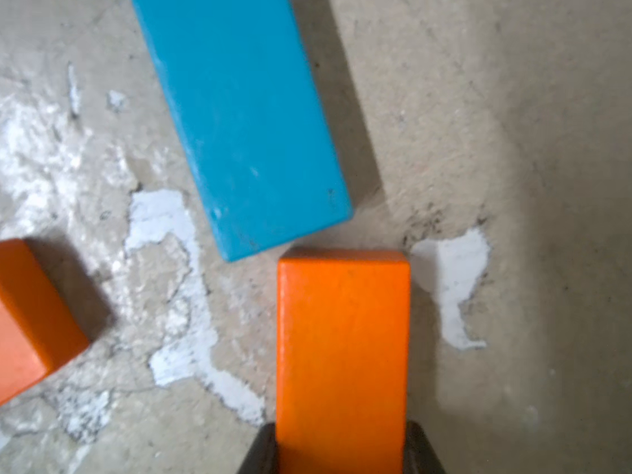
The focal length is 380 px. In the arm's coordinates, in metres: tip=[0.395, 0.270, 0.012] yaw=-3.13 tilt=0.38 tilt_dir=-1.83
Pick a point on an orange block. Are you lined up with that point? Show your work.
Orange block: at (343, 347)
Going straight down, the gripper lands at: (338, 444)
Gap right in the image ≈ -0.001 m
Gap up in the image ≈ 0.028 m
Image right, in the arm's axes = (cos(yaw), sin(yaw)) = (cos(-3.13), sin(-3.13)) = (-1.000, -0.012)
Image up, in the arm's axes = (-sin(yaw), cos(yaw)) = (0.012, -1.000)
Move = gap right × image right + gap up × image up = -0.001 × (-1.000, -0.012) + 0.028 × (0.012, -1.000) = (0.001, -0.028) m
Goal = tip + move = (0.395, 0.270) + (0.001, -0.028) = (0.396, 0.242) m
Distance to move = √(0.001² + (-0.028)²) = 0.028 m
Lined up (within 0.02 m)? 0.028 ≥ 0.02, so no
